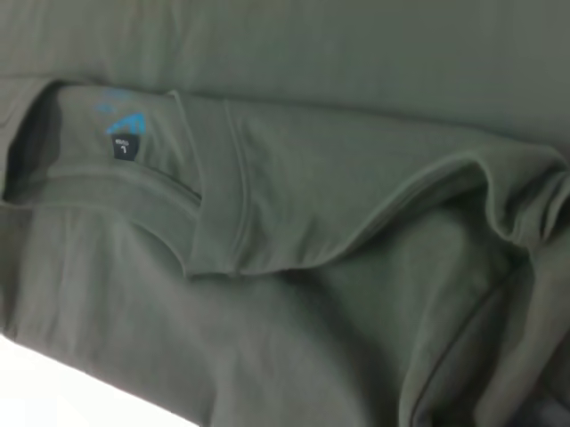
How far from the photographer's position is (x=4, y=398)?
0.337 meters

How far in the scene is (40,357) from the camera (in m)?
0.322

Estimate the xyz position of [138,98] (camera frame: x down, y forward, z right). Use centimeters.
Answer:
(-6.4, 29.5, -8.3)

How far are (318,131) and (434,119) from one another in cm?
5.1

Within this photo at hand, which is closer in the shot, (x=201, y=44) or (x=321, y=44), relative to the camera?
(x=321, y=44)

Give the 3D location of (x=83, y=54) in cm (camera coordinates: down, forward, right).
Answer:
(-9.6, 32.6, -12.4)

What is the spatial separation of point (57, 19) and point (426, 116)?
249 mm

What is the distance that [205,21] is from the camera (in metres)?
0.280

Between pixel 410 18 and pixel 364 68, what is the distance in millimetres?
27

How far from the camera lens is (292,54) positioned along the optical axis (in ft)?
0.824

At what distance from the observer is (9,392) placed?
33.5 centimetres

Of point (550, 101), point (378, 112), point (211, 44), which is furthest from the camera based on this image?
point (211, 44)

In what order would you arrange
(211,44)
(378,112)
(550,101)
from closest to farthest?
(550,101), (378,112), (211,44)

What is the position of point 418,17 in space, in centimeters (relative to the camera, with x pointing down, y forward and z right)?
(-8.0, 22.0, 5.2)

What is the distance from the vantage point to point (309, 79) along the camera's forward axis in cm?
24.6

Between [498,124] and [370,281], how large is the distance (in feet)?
0.264

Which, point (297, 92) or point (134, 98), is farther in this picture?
point (134, 98)

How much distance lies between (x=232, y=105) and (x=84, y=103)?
0.103m

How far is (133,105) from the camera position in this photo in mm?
297

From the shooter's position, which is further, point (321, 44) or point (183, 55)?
point (183, 55)

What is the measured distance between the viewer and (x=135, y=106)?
0.296 metres

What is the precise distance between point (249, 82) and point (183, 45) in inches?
1.94

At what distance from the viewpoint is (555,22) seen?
0.197m
